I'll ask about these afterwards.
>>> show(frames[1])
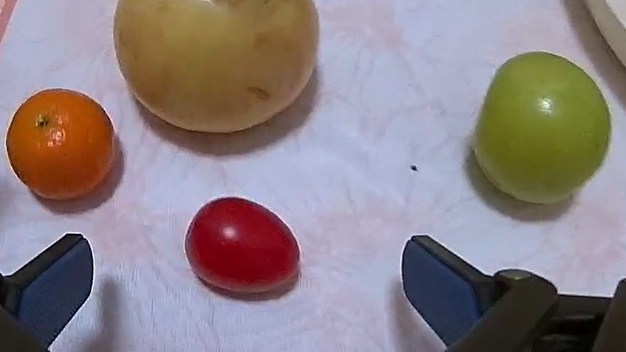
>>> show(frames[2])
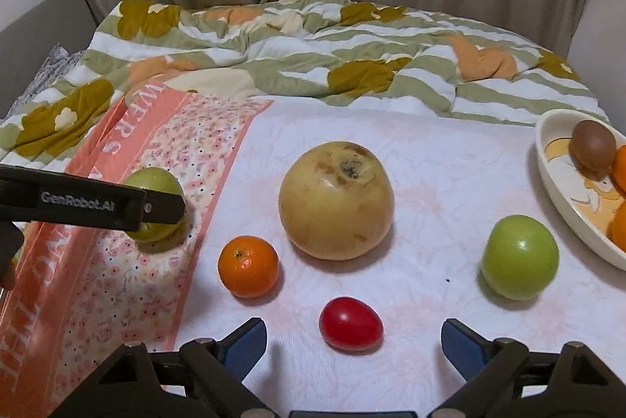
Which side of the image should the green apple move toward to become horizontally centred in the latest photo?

left

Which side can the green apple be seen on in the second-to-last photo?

right

